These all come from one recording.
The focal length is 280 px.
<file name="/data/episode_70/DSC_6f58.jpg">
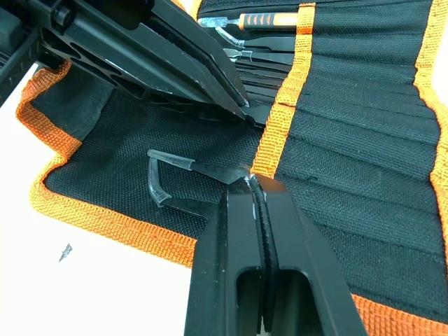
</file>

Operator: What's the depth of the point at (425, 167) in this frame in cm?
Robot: 10.8 cm.
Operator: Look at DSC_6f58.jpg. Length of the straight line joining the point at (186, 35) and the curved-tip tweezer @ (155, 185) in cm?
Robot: ~6.0 cm
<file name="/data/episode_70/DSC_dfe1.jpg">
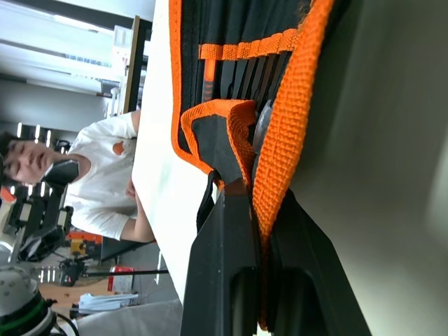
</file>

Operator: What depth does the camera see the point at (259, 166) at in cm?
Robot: 7.1 cm, roughly.
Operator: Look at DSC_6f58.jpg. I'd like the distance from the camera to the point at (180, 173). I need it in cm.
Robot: Approximately 11.9 cm.
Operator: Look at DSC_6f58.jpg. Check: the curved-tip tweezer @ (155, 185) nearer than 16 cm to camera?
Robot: yes
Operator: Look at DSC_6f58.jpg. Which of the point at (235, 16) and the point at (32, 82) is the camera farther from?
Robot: The point at (235, 16) is farther.
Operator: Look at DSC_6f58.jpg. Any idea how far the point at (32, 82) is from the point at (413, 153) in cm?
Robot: About 16.6 cm.
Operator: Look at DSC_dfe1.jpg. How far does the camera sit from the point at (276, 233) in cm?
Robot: 6.3 cm from the camera.
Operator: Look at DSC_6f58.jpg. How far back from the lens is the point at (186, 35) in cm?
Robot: Maybe 10.6 cm.
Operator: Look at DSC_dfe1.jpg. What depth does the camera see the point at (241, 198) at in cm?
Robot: Depth: 7.0 cm.
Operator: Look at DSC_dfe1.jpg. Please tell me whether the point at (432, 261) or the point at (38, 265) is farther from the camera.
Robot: The point at (38, 265), I'd say.
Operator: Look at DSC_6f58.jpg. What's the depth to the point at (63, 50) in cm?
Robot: 10.2 cm or so.
